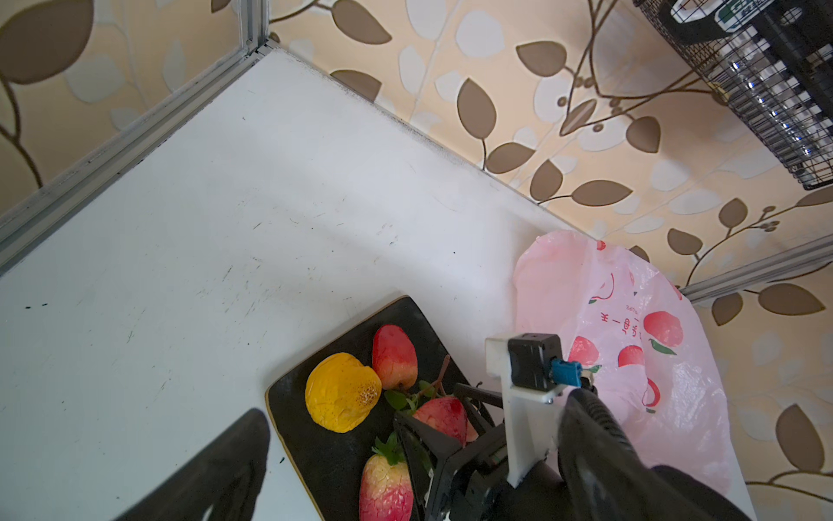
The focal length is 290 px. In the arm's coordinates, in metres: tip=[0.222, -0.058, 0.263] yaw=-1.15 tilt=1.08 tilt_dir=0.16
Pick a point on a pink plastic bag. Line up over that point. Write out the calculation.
Pink plastic bag: pixel (594, 295)
Where the gripper would land: (302, 445)
Gap right in the picture ≈ 0.377 m
Gap up in the picture ≈ 0.182 m
Picture right, in the arm's axes = (cos(yaw), sin(yaw)) = (cos(-1.15), sin(-1.15)) = (0.408, -0.913)
Picture up, in the arm's axes = (-sin(yaw), cos(yaw)) = (0.913, 0.408)
Move = gap right * picture right + gap up * picture up = 0.377 * (0.408, -0.913) + 0.182 * (0.913, 0.408) = (0.320, -0.270) m
New position = tip + move = (0.222, -0.058) + (0.320, -0.270) = (0.542, -0.328) m
Length of the move = sqrt(0.320^2 + (-0.270)^2) = 0.419 m
Lined up to begin with (within 0.02 m)? 0.419 >= 0.02, so no
